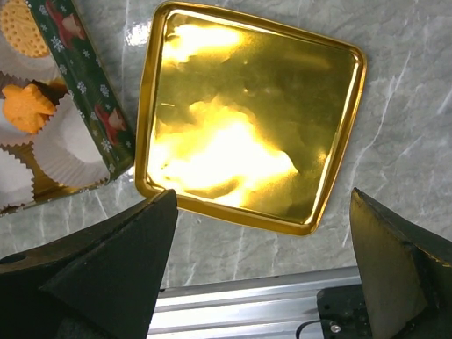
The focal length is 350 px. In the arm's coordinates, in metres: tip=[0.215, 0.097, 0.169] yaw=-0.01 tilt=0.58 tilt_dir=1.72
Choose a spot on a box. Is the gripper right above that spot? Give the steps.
Box: pixel (82, 145)
Where the gripper would land: (287, 122)
Gap right in the image: about -0.190 m
Gap up in the image: about -0.023 m
Image right, in the arm's axes = (cos(yaw), sin(yaw)) = (cos(-0.01), sin(-0.01)) = (1.000, -0.010)
Image up, in the arm's axes = (-sin(yaw), cos(yaw)) = (0.010, 1.000)
Move = gap right * image right + gap up * image up = -0.190 * (1.000, -0.010) + (-0.023) * (0.010, 1.000) = (-0.190, -0.021) m
New position = tip + move = (0.215, 0.097) + (-0.190, -0.021) = (0.025, 0.076) m
Distance to move = sqrt((-0.190)^2 + (-0.021)^2) = 0.191 m
Lined up (within 0.02 m)? 0.191 >= 0.02, so no
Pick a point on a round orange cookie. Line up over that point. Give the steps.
Round orange cookie: pixel (17, 25)
Where the gripper would land: (287, 122)
Gap right in the image: about -0.220 m
Gap up in the image: about 0.081 m
Image right, in the arm's axes = (cos(yaw), sin(yaw)) = (cos(-0.01), sin(-0.01)) = (1.000, -0.010)
Image up, in the arm's axes = (-sin(yaw), cos(yaw)) = (0.010, 1.000)
Move = gap right * image right + gap up * image up = -0.220 * (1.000, -0.010) + 0.081 * (0.010, 1.000) = (-0.219, 0.083) m
New position = tip + move = (0.215, 0.097) + (-0.219, 0.083) = (-0.004, 0.180) m
Distance to move = sqrt((-0.219)^2 + 0.083^2) = 0.234 m
Lined up before the move (within 0.02 m)? 0.234 >= 0.02, so no
